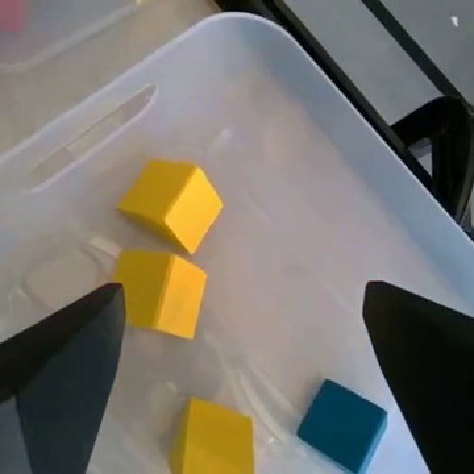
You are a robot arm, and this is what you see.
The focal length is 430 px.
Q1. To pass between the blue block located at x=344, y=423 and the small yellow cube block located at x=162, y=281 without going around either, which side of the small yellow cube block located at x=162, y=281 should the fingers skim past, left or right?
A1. right

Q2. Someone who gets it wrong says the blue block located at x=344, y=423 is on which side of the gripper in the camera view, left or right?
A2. left

